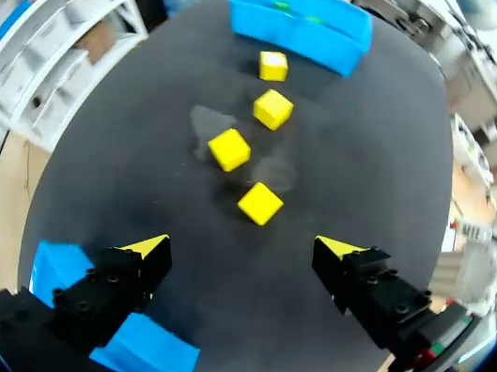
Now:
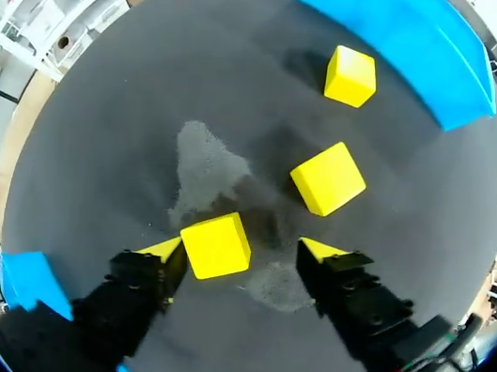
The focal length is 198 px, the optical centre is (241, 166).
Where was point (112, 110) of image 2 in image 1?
[140, 114]
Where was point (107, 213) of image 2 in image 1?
[150, 173]
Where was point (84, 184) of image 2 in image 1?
[125, 164]
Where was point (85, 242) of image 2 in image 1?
[130, 206]
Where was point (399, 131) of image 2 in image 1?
[311, 84]
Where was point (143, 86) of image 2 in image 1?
[160, 97]
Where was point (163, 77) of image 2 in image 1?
[172, 90]
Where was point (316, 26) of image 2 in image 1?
[251, 46]
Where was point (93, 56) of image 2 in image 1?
[108, 89]
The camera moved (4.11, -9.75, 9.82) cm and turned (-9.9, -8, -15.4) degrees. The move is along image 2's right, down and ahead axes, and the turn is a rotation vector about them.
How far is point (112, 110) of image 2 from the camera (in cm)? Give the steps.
Match in image 1: (140, 114)
Lens distortion: too large to triangulate
Depth by eye ≈ 15.2 cm
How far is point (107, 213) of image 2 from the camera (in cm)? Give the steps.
Match in image 1: (150, 173)
Lens distortion: too large to triangulate
Depth by eye ≈ 13.8 cm
